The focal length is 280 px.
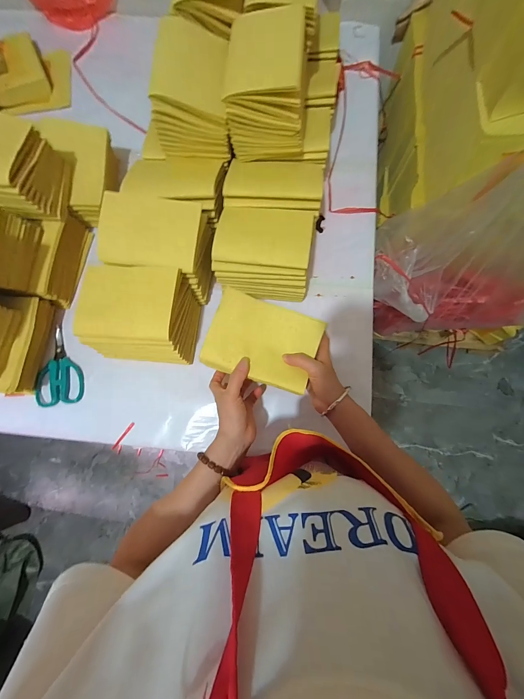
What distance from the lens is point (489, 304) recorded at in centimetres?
62.2

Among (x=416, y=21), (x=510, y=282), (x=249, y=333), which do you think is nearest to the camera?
(x=249, y=333)

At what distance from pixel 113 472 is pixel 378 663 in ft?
4.927

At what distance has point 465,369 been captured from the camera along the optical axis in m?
1.364

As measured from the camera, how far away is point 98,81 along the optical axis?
2.165ft

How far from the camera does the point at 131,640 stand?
17.2cm

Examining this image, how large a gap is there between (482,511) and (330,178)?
1515mm

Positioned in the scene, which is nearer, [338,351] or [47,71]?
[338,351]

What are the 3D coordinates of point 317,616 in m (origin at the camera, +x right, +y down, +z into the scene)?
(0.033, 0.156, 0.165)

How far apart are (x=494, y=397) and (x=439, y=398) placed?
237 mm

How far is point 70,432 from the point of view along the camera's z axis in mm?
582

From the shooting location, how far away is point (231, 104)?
1.415 ft

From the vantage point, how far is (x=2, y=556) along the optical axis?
1.245 m

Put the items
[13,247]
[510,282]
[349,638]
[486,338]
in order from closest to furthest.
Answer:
[349,638]
[13,247]
[510,282]
[486,338]

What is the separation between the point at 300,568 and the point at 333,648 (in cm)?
4.4

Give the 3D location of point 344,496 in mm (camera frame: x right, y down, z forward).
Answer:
(68, 121, 234)

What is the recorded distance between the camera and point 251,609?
0.564 feet

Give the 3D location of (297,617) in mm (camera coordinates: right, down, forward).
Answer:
(21, 157, 166)

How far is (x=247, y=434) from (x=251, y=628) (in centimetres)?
22.8

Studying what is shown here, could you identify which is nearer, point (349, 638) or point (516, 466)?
point (349, 638)

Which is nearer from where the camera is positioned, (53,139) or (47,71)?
(53,139)

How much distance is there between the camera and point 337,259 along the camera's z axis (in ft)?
1.830

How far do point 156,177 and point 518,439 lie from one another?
1853 mm
